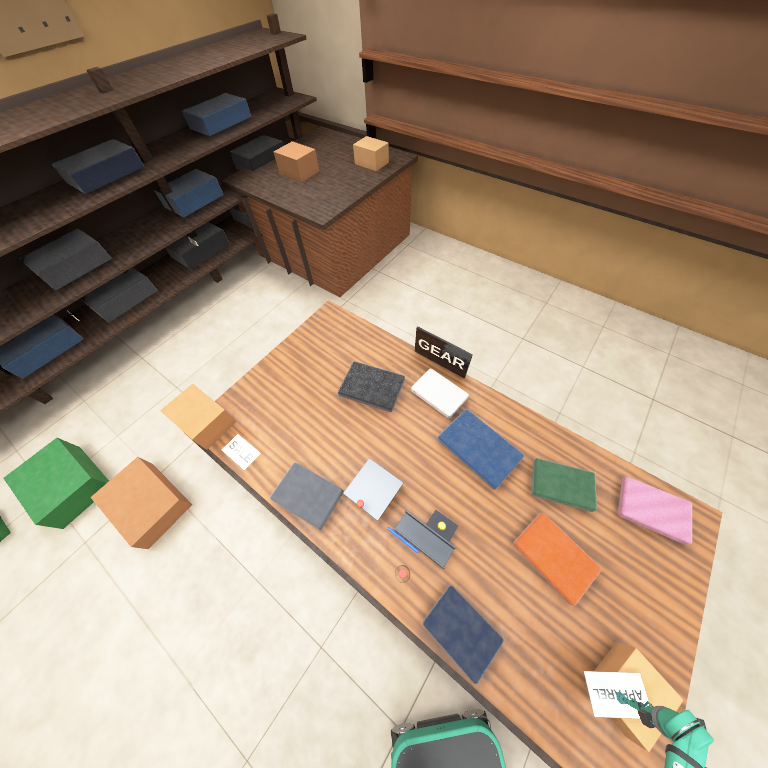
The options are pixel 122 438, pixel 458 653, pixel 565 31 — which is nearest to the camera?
pixel 458 653

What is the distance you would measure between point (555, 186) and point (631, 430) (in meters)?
2.255

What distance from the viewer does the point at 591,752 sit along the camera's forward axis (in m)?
1.163

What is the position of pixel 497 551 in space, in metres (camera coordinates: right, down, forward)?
(0.539, 0.795, 1.512)

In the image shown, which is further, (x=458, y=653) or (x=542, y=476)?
(x=542, y=476)

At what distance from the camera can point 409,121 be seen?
3.269 metres

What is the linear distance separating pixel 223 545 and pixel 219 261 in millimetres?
2767

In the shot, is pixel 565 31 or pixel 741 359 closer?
pixel 565 31

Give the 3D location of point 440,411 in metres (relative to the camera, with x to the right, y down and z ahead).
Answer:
(0.333, 0.162, 1.878)

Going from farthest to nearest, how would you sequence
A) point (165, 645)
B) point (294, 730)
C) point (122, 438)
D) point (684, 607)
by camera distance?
1. point (122, 438)
2. point (165, 645)
3. point (294, 730)
4. point (684, 607)

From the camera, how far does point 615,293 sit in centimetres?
335.9

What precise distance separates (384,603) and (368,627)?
0.827m

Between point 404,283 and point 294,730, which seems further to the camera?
point 404,283

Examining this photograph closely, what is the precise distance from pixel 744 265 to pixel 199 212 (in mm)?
4834

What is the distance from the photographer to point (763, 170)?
2.125m

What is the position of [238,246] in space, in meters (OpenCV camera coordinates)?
(-1.608, -1.519, 3.519)

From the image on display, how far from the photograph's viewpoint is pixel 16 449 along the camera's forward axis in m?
2.742

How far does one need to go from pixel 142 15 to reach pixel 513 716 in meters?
5.343

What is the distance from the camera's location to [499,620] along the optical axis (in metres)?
1.374

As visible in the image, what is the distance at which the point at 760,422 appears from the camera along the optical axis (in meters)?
2.643

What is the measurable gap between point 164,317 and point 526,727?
14.005 ft

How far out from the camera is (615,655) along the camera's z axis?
1.261m

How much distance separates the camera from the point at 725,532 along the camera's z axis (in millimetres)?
2228
